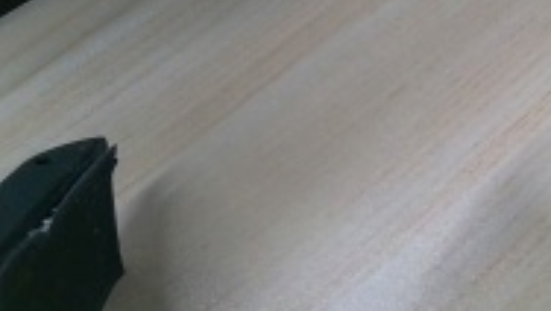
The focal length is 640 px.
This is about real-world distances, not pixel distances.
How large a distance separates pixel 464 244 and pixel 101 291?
5.8 cm

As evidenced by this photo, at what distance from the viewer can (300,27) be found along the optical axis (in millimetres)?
125

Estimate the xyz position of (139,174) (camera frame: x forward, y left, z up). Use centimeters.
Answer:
(11.1, 2.4, -0.3)

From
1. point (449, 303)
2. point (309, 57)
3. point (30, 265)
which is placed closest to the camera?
point (30, 265)

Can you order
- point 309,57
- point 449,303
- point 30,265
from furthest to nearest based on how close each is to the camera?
point 309,57
point 449,303
point 30,265

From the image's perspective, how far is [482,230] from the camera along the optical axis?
10.6cm

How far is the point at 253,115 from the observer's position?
11.6cm

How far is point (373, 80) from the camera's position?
11.9 centimetres

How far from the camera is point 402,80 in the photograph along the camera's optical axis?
0.391 ft

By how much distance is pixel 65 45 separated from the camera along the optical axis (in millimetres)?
124

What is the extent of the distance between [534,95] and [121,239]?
7.9cm

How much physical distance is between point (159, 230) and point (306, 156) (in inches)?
1.10

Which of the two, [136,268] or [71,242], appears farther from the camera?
[136,268]

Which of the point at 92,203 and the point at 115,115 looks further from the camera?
the point at 115,115

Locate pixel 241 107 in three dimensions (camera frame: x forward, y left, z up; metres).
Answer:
(0.117, 0.006, 0.009)

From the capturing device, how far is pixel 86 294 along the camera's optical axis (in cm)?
8.1

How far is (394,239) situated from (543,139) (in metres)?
0.034

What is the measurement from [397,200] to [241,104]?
33 millimetres

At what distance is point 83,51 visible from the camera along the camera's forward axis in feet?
0.404

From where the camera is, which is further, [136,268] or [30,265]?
[136,268]

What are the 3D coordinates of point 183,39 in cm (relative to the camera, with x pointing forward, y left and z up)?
(12.4, 1.8, 2.3)

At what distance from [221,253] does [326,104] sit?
0.111ft

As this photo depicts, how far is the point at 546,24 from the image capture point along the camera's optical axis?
0.125 metres
